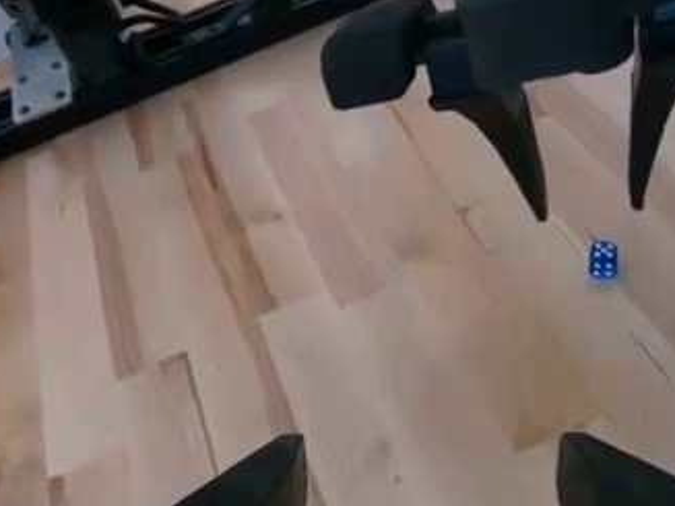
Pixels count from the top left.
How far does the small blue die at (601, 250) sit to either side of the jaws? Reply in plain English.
I'd say 104 mm right.
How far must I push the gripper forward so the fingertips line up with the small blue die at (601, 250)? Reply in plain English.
About 238 mm.
